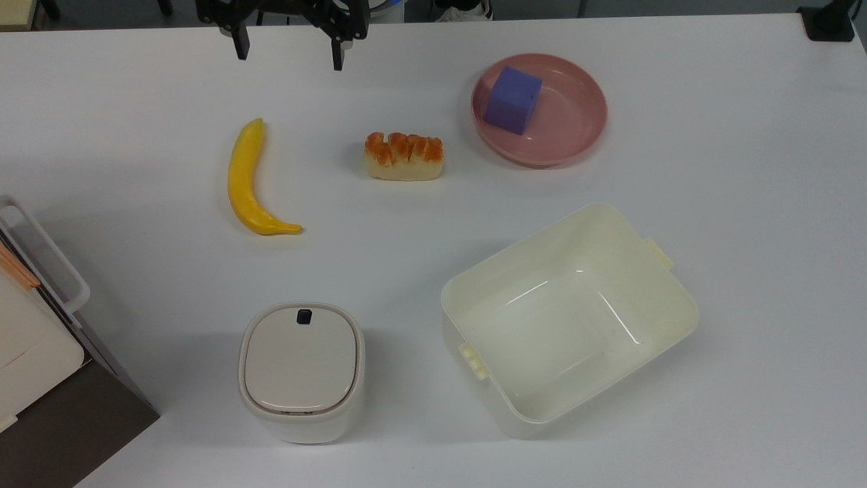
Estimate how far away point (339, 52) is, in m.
0.639
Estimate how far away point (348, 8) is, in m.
0.584
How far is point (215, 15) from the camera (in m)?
0.613
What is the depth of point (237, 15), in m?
0.598
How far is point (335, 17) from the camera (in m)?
0.620
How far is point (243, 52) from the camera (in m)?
0.649
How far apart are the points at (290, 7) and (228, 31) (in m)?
0.074
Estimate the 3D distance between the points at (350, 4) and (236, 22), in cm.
10.9
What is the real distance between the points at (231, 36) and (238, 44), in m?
0.009
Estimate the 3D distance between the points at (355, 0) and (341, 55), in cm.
7.3
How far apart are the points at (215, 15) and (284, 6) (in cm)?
6.9
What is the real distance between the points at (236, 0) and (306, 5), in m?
0.068
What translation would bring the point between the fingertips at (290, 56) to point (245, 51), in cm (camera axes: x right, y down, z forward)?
-4.2, -0.4, -0.4
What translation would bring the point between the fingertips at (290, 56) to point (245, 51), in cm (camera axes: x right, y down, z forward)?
-4.2, -0.3, -0.8
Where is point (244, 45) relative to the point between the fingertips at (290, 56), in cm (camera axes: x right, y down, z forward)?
-4.1, -0.6, -1.4
